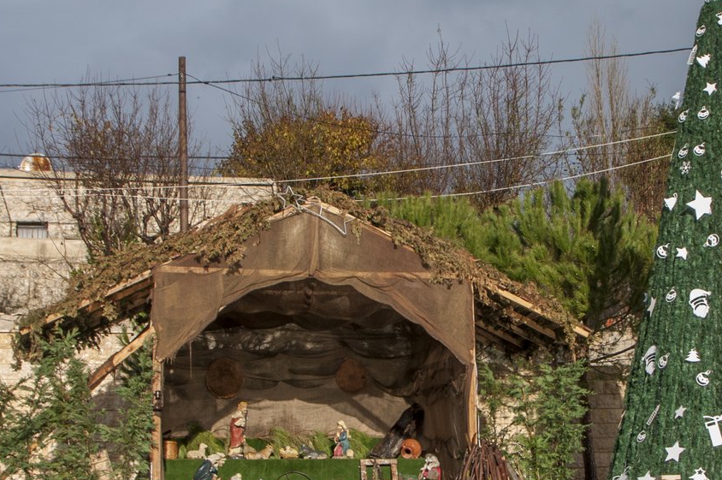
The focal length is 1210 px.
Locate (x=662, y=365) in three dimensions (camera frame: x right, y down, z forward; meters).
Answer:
(3.26, 1.37, 12.89)

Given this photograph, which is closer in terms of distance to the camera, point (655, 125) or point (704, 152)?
point (704, 152)

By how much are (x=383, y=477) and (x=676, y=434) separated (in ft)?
18.8

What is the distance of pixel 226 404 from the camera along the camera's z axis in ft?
59.6

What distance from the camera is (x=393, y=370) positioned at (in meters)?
18.6

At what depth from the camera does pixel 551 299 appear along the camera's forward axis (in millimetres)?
15673

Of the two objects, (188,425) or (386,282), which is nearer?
(386,282)

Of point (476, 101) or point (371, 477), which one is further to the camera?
point (476, 101)

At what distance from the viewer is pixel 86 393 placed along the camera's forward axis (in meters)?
14.9

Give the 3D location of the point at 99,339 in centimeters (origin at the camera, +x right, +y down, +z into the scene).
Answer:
(-363, 139, 1779)

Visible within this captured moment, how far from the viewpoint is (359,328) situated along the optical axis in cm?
1831

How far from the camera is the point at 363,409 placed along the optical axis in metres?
18.5

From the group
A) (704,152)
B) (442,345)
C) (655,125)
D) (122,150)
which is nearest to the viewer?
(704,152)

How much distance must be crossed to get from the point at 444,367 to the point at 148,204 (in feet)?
40.0

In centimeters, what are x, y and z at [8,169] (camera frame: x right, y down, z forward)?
(-869, -177, 3176)

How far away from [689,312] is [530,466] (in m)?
3.82

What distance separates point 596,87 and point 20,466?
74.2 ft

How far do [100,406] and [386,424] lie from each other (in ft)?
13.5

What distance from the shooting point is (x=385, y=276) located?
1513cm

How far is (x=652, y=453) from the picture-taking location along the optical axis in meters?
12.6

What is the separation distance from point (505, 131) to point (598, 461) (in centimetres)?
1257

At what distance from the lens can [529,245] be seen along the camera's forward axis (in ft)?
59.9

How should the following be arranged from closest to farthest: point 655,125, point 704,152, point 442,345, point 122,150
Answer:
point 704,152, point 442,345, point 122,150, point 655,125
